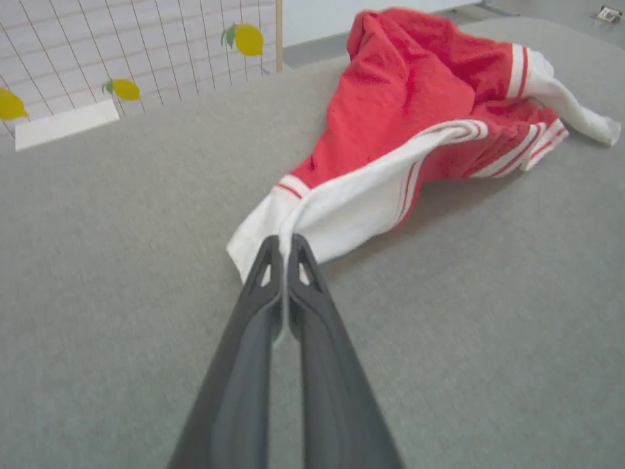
What depth would a depth sensor at the camera report for the spot at pixel [359, 80]? In inches, please. -> 12.1 inches
Distance from camera to the spot at pixel [201, 277]: does it exceed 4 inches? -> yes
Depth estimate for the spot at pixel [295, 152], please. In inches, please. -> 10.3 inches
What's the range from the camera to the spot at pixel [324, 17]? In inches, please. -> 42.3 inches
Tell me the distance from the camera to the spot at pixel [371, 156]. In inches, please. -> 9.9 inches
Can you tell me which is farther away, the spot at pixel [489, 174] or the spot at pixel [316, 88]? -> the spot at pixel [316, 88]
